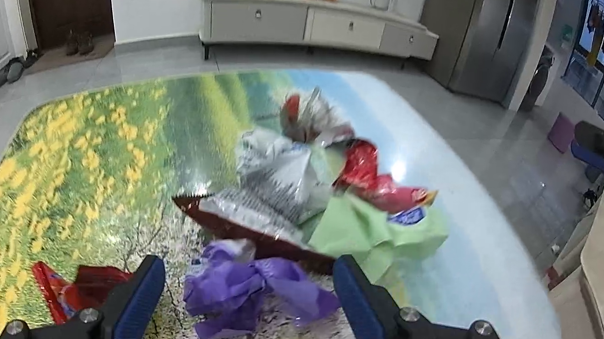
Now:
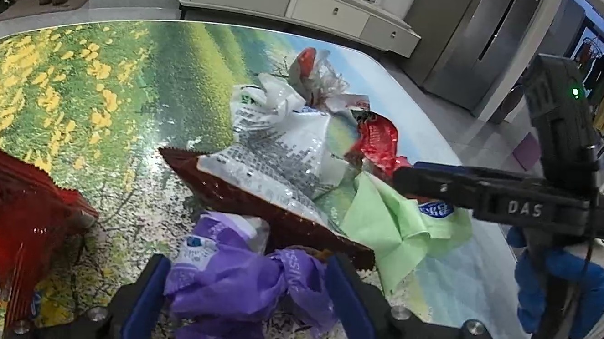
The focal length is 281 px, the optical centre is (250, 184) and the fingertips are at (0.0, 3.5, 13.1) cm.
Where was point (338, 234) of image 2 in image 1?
[306, 248]
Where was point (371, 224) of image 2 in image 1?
[338, 237]
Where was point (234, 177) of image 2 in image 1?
[225, 213]
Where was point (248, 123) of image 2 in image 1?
[247, 166]
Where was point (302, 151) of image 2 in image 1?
[287, 185]
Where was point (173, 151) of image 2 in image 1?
[182, 198]
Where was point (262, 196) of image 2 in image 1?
[245, 225]
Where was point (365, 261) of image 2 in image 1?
[327, 269]
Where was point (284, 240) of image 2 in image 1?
[266, 254]
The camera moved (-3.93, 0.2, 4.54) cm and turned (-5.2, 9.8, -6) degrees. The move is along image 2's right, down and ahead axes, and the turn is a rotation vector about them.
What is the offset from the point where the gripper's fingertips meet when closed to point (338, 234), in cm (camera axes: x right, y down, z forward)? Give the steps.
In image 1: (306, 248)
Lens distortion: small
With the camera's turn undone = (306, 248) rotated by (5.2, -9.8, 6) degrees = (251, 224)
Disparity in x = 251 - 338 = -87 px
Pixels from centre = 251 - 250 = 1 px
Depth = (focal length * move right - pixels from centre * move ahead) / disparity = (281 * (-3.93) - 1 * 4.54) / (-87) = (-1104.33 - 4.54) / (-87) = -1108.87 / (-87) = 12.7 cm
Right of the camera: about 4.2 cm
Down from the camera: about 2.4 cm
Offset = (right, down, depth) - fingertips = (4.2, 2.4, 12.7) - (0.0, 3.5, 13.1) = (4.2, -1.1, -0.4) cm
Is that point where the fingertips would close? maybe
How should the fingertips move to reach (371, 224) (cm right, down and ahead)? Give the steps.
In image 1: (338, 237)
Lens distortion: small
With the camera's turn undone = (338, 237) rotated by (5.2, -9.8, 6) degrees = (282, 216)
Disparity in x = 282 - 371 = -89 px
Pixels from centre = 282 - 250 = 32 px
Depth = (focal length * move right - pixels from centre * move ahead) / disparity = (281 * (-3.93) - 32 * 4.54) / (-89) = (-1104.33 - 145.28) / (-89) = -1249.61 / (-89) = 14.0 cm
Right of the camera: about 6.5 cm
Down from the camera: about 2.1 cm
Offset = (right, down, depth) - fingertips = (6.5, 2.1, 14.0) - (0.0, 3.5, 13.1) = (6.5, -1.4, 0.9) cm
Is that point where the fingertips would close? no
